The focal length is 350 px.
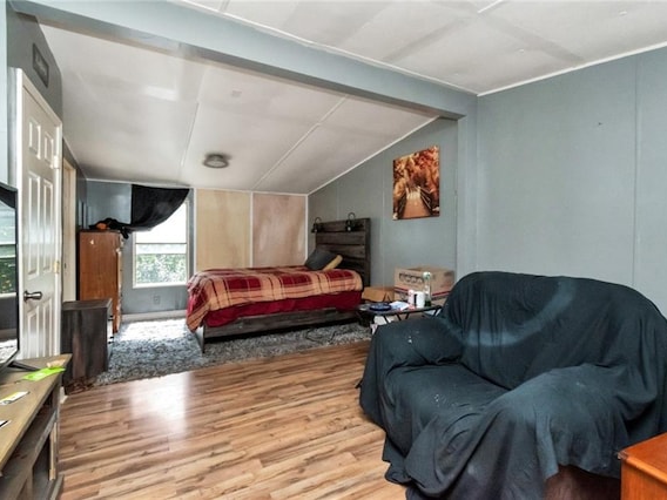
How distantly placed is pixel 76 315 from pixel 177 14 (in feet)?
8.16

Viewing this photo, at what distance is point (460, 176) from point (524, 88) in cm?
86

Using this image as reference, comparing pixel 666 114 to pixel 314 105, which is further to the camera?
pixel 314 105

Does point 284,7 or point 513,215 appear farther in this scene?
point 513,215

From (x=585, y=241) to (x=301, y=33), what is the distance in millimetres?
2455

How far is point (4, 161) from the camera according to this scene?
1734 mm

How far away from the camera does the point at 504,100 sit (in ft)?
10.0

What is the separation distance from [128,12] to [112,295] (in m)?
3.42

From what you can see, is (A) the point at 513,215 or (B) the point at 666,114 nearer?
(B) the point at 666,114

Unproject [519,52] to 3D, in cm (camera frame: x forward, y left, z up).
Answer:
(241, -129, 137)

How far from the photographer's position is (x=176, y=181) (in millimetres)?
5561

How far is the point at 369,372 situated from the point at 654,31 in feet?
8.82

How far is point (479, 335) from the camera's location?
7.53ft

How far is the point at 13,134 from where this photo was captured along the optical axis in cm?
180

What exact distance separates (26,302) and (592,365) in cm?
299

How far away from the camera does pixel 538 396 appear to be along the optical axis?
136 centimetres

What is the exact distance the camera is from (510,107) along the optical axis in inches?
119

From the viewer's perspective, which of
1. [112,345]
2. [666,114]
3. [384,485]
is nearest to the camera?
[384,485]

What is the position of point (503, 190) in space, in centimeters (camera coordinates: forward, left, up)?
(308, -151, 52)

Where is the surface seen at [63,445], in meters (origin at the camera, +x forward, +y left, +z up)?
(2.08, 1.60, -1.16)

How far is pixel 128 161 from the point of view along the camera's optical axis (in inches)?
182

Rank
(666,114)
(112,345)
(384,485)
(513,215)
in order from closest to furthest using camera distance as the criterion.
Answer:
1. (384,485)
2. (666,114)
3. (513,215)
4. (112,345)

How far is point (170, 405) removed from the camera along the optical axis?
259 cm
